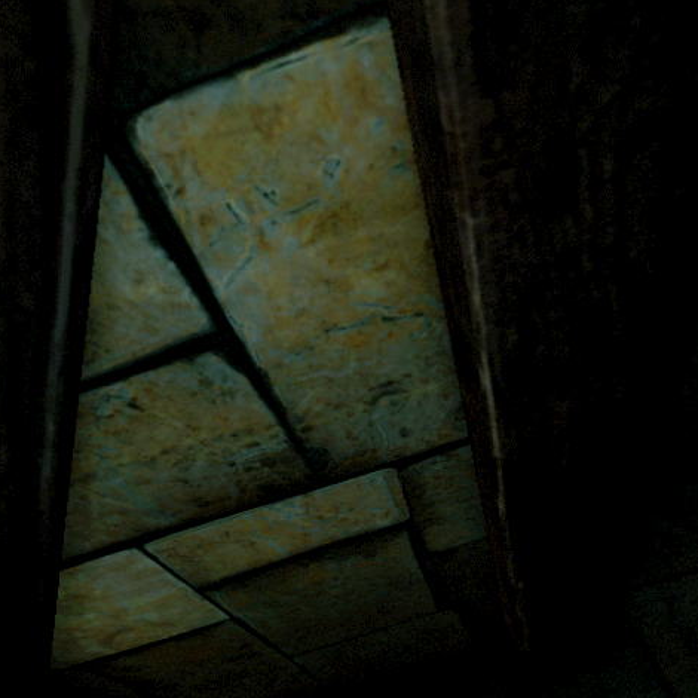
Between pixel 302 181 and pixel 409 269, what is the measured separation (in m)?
0.19

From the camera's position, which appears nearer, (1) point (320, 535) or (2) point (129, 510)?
(2) point (129, 510)

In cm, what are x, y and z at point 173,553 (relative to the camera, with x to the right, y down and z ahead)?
(-38, 44, 99)

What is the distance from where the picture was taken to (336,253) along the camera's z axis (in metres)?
0.63

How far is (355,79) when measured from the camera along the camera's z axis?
1.71 ft

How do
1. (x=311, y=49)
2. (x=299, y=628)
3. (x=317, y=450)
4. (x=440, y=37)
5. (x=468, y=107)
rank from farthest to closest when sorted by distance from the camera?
(x=299, y=628) → (x=317, y=450) → (x=311, y=49) → (x=468, y=107) → (x=440, y=37)

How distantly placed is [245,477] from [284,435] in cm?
13

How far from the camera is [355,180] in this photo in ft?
1.91

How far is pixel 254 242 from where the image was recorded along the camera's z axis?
609 millimetres

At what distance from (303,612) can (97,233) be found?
3.69ft

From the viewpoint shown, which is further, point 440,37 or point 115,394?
point 115,394

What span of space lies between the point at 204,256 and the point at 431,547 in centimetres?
91

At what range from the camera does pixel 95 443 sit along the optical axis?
77cm

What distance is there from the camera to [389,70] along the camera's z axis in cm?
52

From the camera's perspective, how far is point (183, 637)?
49.1 inches

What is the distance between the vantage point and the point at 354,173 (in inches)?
22.7

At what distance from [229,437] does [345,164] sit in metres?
0.48

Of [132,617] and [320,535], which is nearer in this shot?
[320,535]

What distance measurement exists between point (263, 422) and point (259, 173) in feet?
1.33

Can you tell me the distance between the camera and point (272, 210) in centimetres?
59

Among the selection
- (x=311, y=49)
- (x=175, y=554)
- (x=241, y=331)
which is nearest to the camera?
(x=311, y=49)

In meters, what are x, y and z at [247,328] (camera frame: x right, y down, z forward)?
(-0.14, -0.03, 0.68)

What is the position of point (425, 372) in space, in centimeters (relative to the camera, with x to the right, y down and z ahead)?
(13, 4, 79)
